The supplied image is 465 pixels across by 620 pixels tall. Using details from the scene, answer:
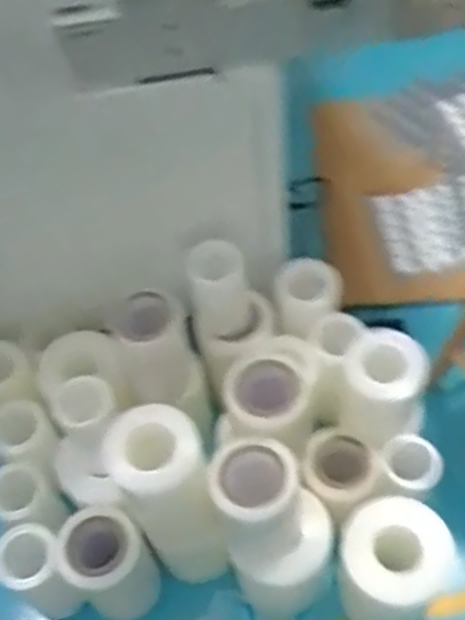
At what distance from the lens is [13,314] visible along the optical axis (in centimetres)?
151.0

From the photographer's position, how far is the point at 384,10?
109.6 centimetres

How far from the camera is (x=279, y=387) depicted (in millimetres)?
1155

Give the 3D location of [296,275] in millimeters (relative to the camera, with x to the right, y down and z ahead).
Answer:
(117, -62, 1432)

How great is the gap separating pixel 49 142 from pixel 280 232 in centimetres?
50.5

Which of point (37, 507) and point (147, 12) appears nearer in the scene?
point (147, 12)

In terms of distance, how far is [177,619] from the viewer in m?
1.34

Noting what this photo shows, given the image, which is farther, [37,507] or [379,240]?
[379,240]

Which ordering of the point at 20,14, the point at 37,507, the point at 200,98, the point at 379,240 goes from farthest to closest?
the point at 379,240 > the point at 37,507 > the point at 200,98 > the point at 20,14

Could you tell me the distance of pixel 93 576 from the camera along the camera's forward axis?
3.965 ft

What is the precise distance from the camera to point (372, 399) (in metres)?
1.27

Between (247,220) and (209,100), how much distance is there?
0.31m

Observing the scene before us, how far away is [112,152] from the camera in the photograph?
1.25 meters

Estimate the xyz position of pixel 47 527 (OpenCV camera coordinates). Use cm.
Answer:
(-31.8, 37.2, 130.0)

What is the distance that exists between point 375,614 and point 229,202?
767 mm

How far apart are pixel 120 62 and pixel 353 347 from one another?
58.6cm

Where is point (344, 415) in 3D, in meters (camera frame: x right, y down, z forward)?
(0.195, 0.183, 1.334)

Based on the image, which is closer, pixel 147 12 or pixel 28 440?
pixel 147 12

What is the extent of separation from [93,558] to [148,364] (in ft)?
1.36

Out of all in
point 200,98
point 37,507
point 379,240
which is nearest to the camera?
point 200,98

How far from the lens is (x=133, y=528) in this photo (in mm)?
1283

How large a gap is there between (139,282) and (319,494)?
0.51 meters

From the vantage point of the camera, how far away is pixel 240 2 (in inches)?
41.14
